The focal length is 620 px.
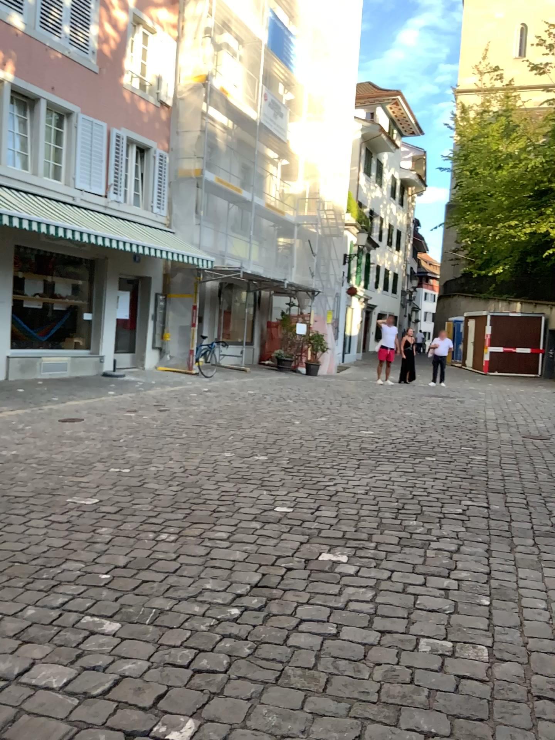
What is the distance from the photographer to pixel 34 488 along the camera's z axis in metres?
4.47

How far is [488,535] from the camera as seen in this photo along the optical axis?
359cm

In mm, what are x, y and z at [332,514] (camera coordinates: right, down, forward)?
(355, 966, 3920)

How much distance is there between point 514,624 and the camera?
2531 mm

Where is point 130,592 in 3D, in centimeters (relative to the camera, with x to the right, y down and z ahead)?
(-66, 104, 280)

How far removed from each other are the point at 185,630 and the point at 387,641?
79 cm

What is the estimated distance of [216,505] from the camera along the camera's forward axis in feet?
13.4

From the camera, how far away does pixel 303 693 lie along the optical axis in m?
2.07

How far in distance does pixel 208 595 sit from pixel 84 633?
560 millimetres

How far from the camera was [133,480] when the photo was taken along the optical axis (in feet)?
15.5

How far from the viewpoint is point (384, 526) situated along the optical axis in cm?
372

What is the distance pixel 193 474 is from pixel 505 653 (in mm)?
2997

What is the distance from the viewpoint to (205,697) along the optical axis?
2.06 metres

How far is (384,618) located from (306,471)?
8.00 feet

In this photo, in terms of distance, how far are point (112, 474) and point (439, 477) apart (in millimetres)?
2560

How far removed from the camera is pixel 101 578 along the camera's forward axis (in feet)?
9.67

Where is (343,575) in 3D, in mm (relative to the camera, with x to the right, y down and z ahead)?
(328, 1036, 3008)
